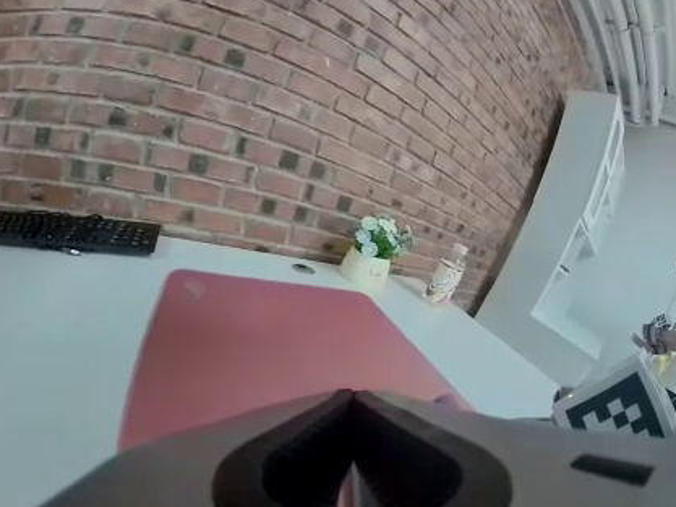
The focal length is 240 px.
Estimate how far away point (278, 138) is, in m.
0.500
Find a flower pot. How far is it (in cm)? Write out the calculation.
Pixel: (363, 271)
Endpoints: (343, 262), (387, 279)
Apparent size = sqrt((387 - 343)**2 + (279 - 262)**2) = 47 px
True size ~ 12.2 cm
Distance = focal length * true size / apparent size = 240 * 12.2 / 47 = 62.3 cm
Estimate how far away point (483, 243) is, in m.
1.090
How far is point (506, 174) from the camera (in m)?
0.946
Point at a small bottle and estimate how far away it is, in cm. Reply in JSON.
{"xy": [449, 268], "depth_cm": 63.2}
